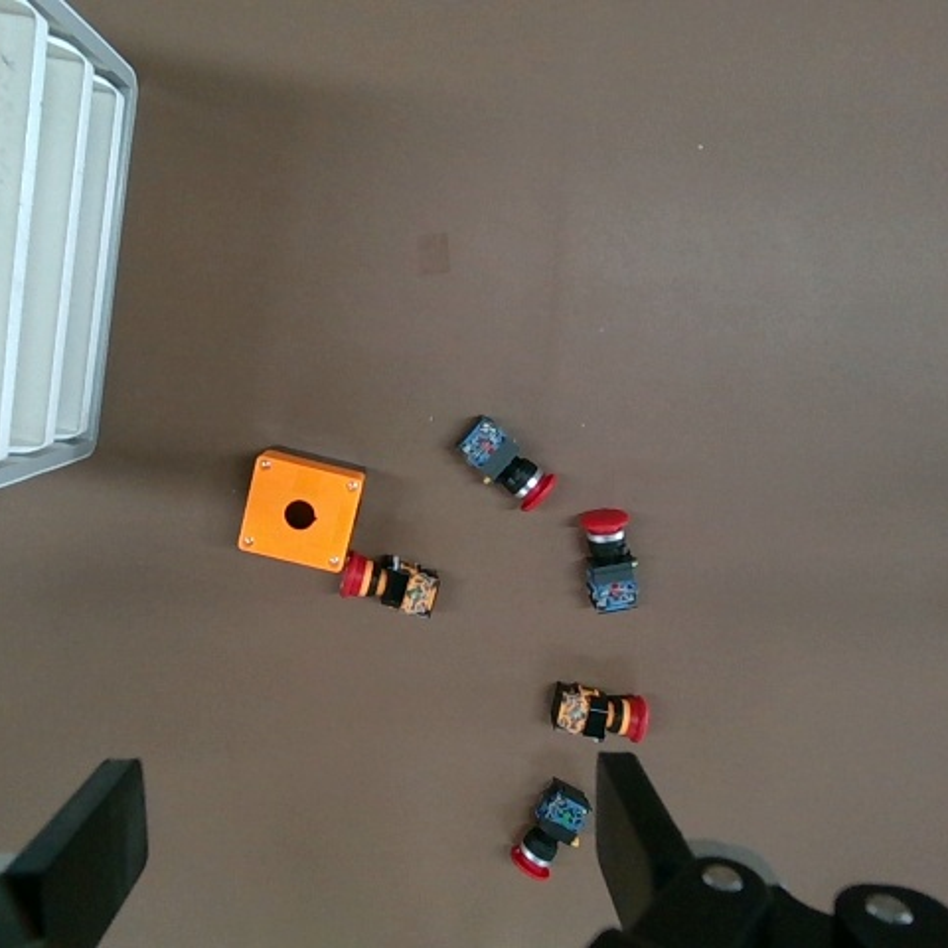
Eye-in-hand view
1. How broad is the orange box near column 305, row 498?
approx. 8.0 centimeters
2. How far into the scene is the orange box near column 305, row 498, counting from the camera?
approx. 55.2 centimeters
